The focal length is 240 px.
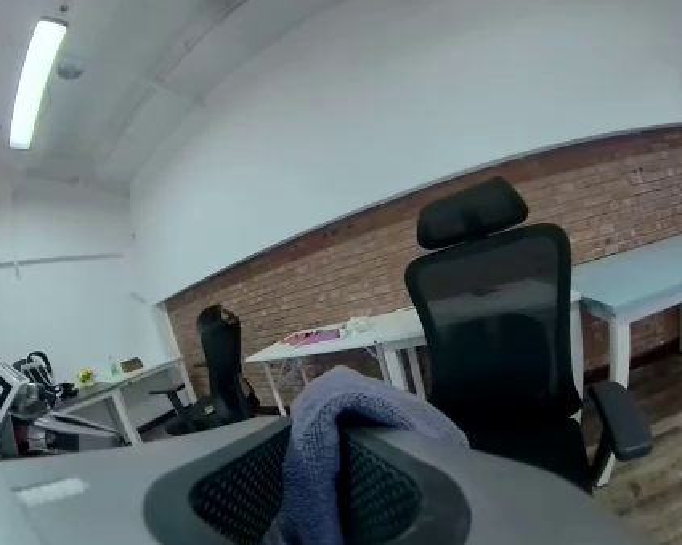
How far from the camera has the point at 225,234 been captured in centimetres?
184.7

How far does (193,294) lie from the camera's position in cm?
225.9

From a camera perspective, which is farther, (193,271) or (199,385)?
(199,385)

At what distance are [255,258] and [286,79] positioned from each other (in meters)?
1.392

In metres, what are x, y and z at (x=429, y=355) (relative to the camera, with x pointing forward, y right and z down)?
(0.762, 0.297, 0.267)

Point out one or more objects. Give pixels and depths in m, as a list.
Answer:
- cloth (313, 478): 0.076 m

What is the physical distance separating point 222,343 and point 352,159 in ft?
4.351

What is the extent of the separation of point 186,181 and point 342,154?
1.542 m

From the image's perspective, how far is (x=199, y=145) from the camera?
1.895 meters

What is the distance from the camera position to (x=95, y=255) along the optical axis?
78.83 inches

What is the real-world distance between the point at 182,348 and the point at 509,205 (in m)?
3.185

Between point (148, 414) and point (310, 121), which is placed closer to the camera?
point (310, 121)

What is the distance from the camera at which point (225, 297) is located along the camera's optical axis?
2.080m

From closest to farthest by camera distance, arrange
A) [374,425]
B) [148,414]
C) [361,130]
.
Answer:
[374,425] < [361,130] < [148,414]

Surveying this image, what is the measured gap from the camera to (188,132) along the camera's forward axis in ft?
6.394

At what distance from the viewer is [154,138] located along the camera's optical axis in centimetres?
205.0

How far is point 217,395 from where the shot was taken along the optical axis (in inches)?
45.95

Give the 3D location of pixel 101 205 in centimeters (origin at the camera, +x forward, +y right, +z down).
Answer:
(217.3, -288.3, -93.1)
